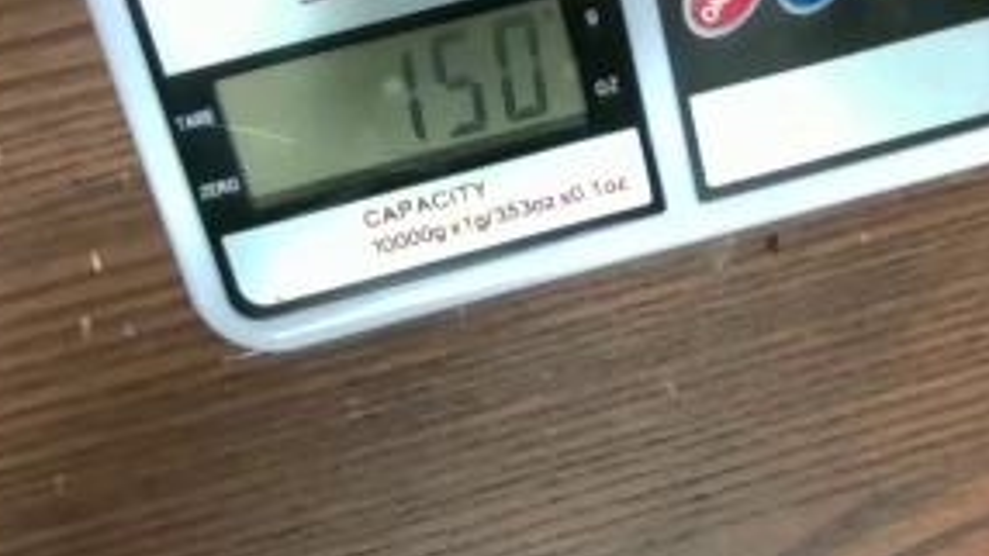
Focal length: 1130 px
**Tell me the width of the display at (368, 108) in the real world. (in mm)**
19 millimeters

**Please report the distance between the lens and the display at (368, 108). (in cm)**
16.5 centimeters

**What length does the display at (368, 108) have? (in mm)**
51 millimeters

